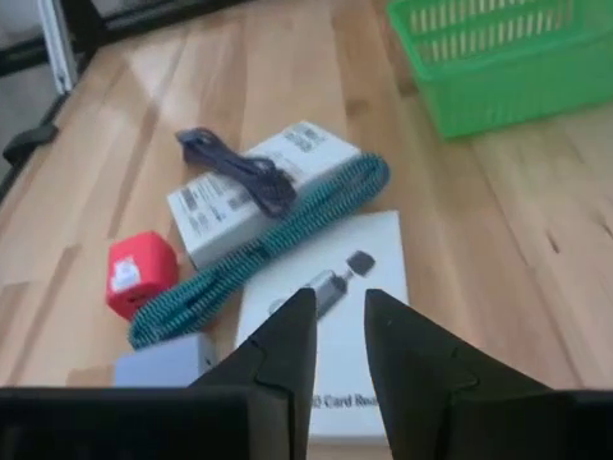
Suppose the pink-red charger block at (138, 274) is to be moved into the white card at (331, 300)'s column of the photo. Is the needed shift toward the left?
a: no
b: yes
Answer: a: no
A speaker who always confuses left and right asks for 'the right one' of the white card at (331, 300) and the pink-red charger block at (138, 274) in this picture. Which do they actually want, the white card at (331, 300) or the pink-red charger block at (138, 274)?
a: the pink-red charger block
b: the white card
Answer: a: the pink-red charger block
